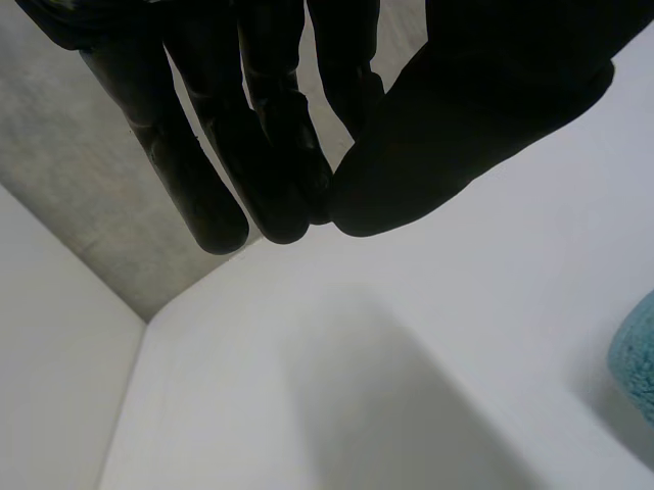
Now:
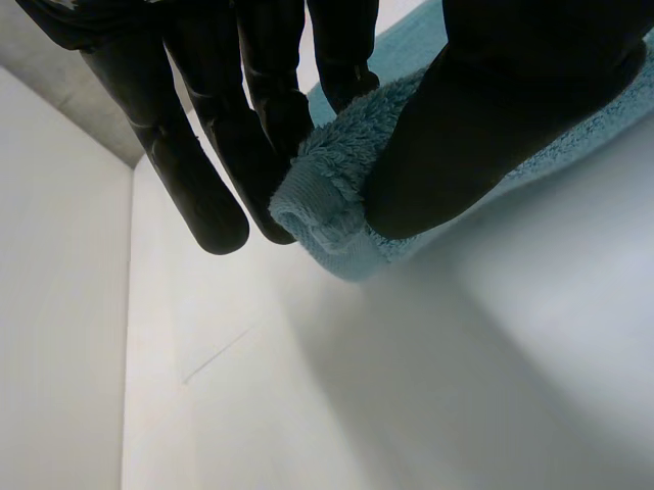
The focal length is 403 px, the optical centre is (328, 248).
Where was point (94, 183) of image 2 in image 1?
[91, 349]
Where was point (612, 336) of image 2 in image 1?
out of view
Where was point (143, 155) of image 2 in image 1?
[161, 308]
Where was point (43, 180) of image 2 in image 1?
[21, 354]
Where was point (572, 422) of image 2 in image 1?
out of view
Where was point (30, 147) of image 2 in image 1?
[22, 308]
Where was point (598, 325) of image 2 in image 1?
out of view
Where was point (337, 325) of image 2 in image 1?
out of view
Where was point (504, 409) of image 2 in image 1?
out of view
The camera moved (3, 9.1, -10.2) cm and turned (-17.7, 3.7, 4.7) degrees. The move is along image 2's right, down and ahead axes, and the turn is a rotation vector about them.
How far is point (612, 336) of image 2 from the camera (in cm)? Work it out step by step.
Same point in image 1: out of view, so can't triangulate
Depth ≈ 17.0 cm
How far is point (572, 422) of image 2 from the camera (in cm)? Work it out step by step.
Same point in image 1: out of view, so can't triangulate
Depth ≈ 16.4 cm
